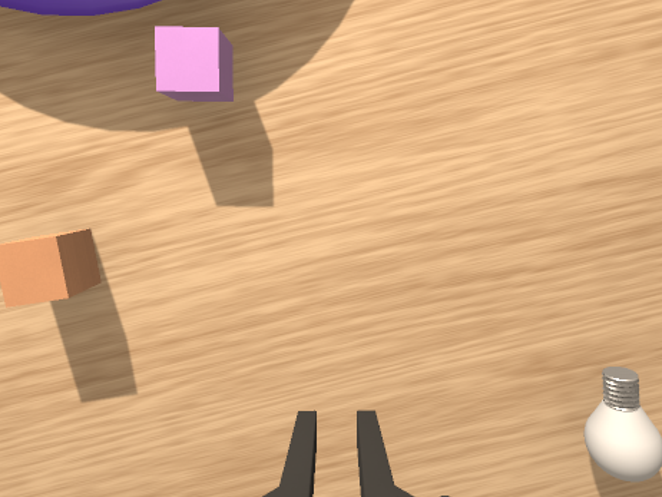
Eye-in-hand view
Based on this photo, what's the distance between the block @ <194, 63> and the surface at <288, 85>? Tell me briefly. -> About 4.1 cm apart.
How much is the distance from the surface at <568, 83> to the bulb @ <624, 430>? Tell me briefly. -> About 14.9 cm, straight-line.
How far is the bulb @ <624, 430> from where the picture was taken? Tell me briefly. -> The camera is 18.9 cm from the bulb @ <624, 430>.
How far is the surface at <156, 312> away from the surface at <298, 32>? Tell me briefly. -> 14.0 cm or so.
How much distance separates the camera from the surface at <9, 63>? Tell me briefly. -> The depth is 19.0 cm.
